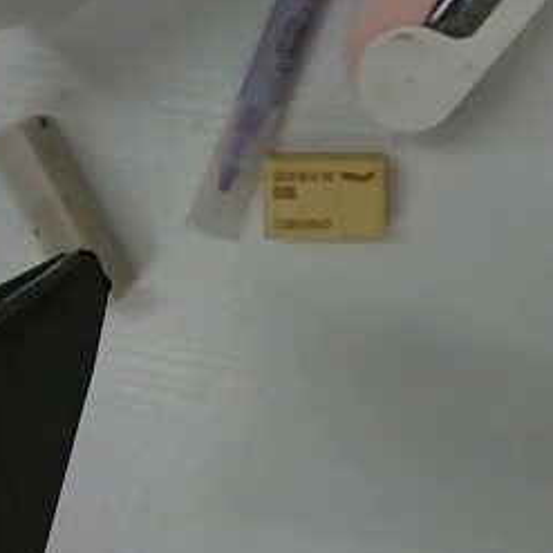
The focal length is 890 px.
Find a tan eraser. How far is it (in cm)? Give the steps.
Location: (323, 198)
Edges: (265, 197), (388, 197)
Apparent span = 388 - 265 = 123 px
Real span: about 3.2 cm
Depth = focal length * real span / apparent span = 890 * 3.2 / 123 = 23.2 cm
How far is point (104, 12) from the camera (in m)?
0.237
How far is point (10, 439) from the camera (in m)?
0.112
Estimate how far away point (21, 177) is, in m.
0.227
